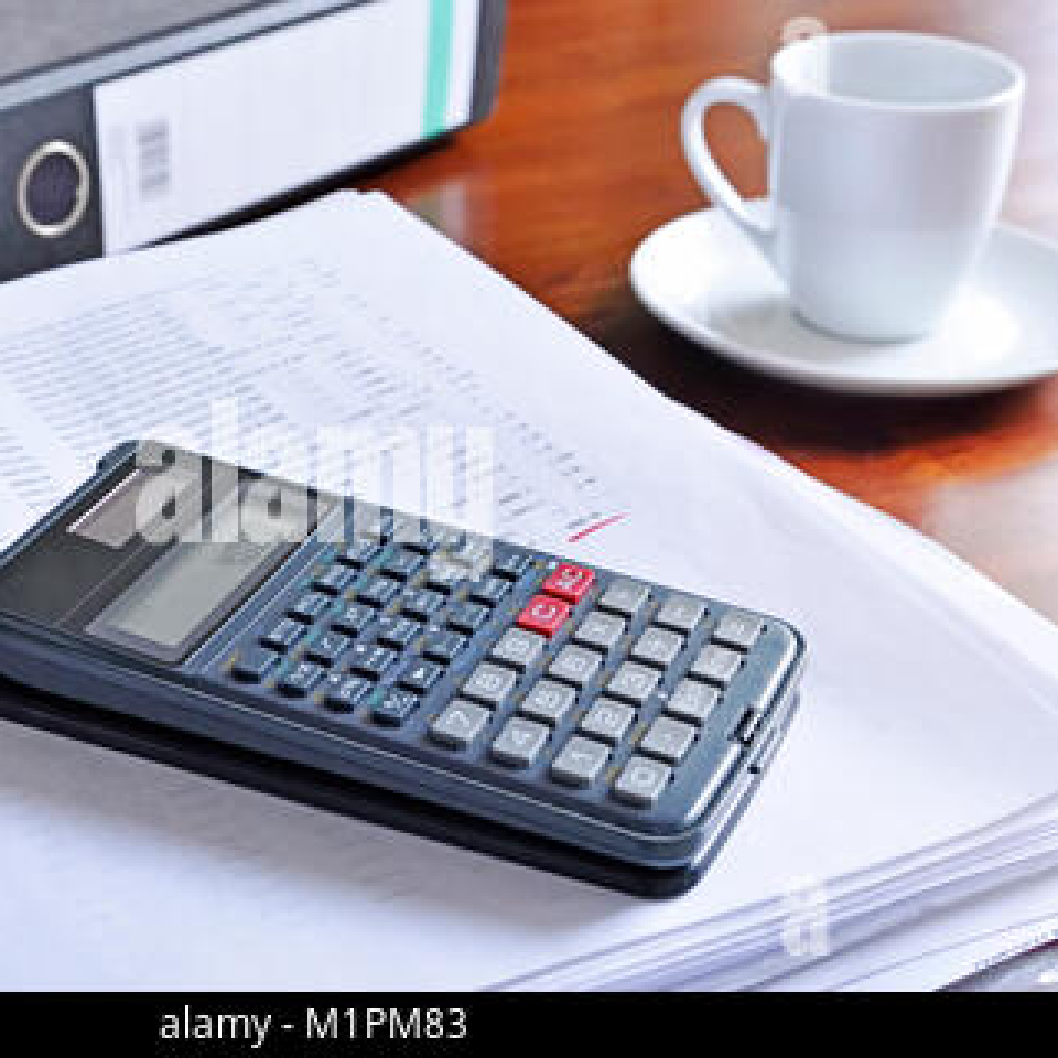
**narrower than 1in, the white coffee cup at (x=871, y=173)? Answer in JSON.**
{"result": false}

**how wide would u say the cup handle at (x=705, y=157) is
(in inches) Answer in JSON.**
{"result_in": 0.7}

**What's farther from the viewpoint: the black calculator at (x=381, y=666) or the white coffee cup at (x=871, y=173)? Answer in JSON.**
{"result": "white coffee cup"}

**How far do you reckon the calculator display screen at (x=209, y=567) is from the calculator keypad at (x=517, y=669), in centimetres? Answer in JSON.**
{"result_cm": 5.5}

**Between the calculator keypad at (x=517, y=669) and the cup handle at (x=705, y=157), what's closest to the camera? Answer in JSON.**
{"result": "calculator keypad"}

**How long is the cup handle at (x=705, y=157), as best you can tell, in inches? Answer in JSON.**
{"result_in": 1.7}

